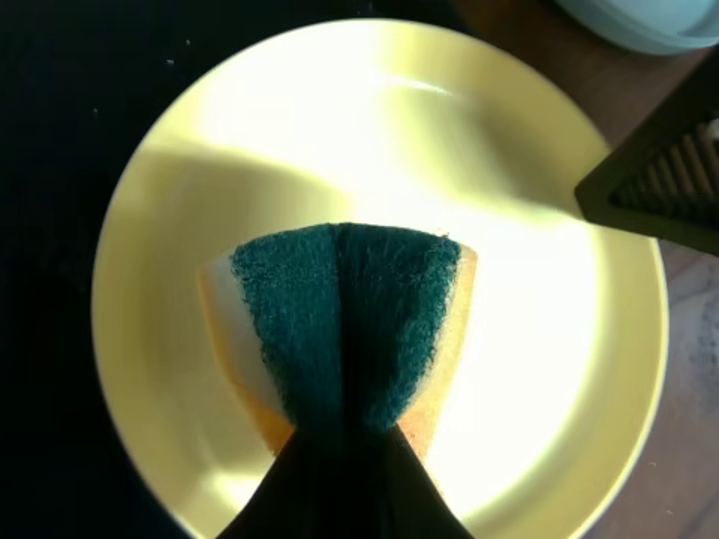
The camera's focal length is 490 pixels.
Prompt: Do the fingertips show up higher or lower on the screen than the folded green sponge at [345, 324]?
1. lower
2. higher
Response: 1.

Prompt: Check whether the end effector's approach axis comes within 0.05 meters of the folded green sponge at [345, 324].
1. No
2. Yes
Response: 2.

